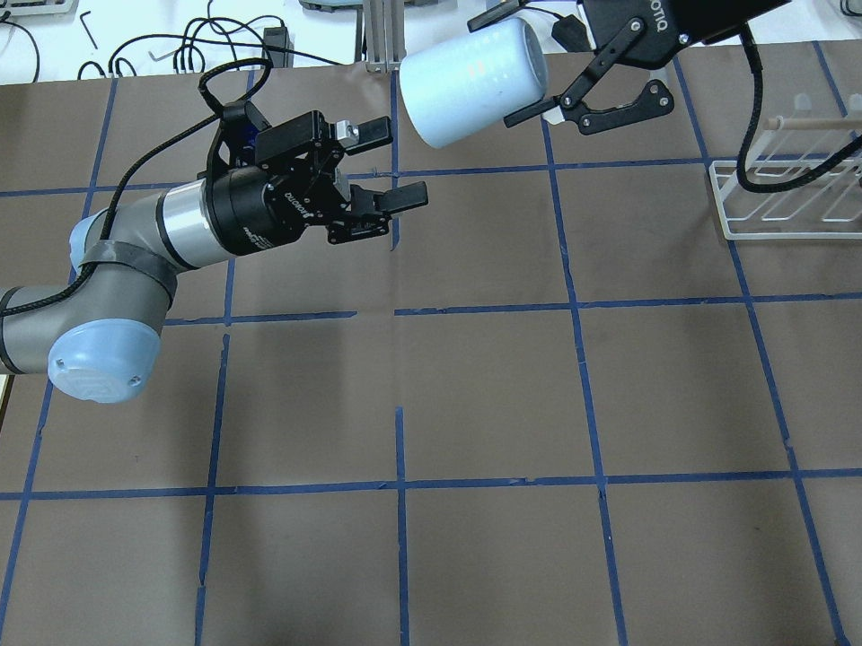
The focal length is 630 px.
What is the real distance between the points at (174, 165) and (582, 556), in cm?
82.4
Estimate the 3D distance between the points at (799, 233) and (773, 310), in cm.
13.5
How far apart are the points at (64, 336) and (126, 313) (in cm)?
4.8
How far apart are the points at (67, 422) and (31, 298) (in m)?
0.396
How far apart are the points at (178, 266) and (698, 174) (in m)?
0.782
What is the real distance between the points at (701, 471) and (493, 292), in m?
0.347
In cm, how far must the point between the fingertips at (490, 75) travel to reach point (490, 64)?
3.3
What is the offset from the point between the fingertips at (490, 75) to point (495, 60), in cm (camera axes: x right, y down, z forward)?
-0.3, 0.4, -3.4
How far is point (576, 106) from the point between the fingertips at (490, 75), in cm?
6.4
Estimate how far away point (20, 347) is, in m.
0.501
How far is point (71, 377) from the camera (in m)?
0.491
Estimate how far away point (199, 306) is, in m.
0.903
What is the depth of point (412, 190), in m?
0.557
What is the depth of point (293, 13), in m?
1.245
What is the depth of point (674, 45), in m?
0.389
